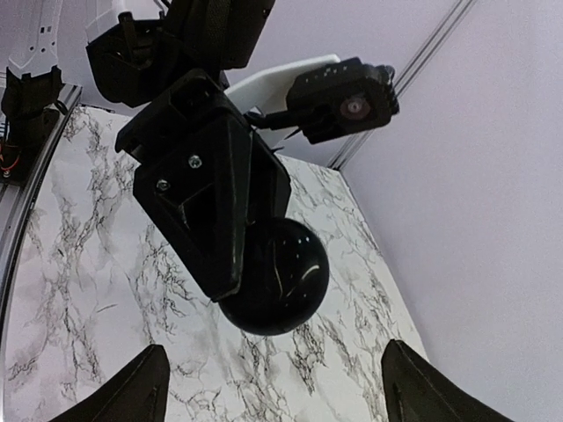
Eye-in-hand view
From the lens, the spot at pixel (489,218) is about 49.4 centimeters away.
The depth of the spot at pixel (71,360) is 25.0 centimeters.
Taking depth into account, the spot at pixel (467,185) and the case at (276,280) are 60.3 centimeters apart.
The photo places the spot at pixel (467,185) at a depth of 54.8 centimeters.
